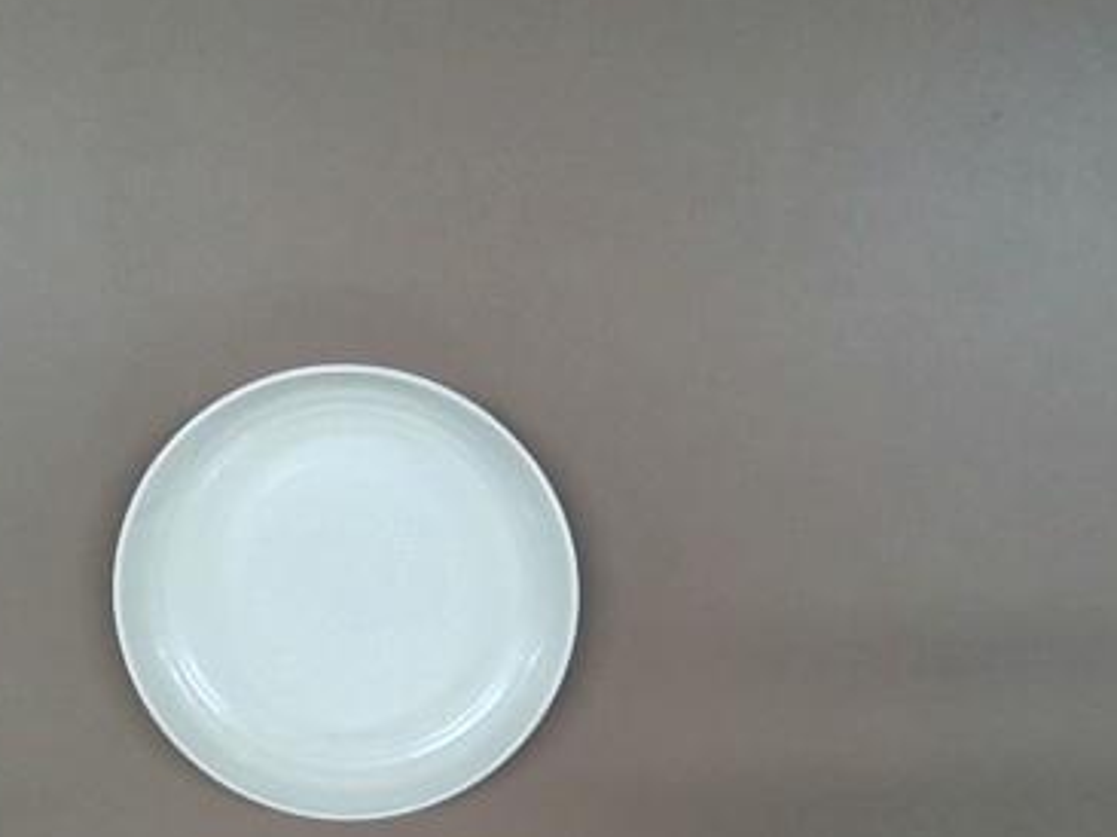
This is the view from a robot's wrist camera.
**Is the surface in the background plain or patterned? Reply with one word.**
Plain

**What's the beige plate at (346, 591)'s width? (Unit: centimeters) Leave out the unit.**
20

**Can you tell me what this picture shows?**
A pale round plate with a glossy finish rests on a plain greyish-brown surface, seen from above.

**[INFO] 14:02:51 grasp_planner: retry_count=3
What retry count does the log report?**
3 retries

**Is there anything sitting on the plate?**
No, it's empty

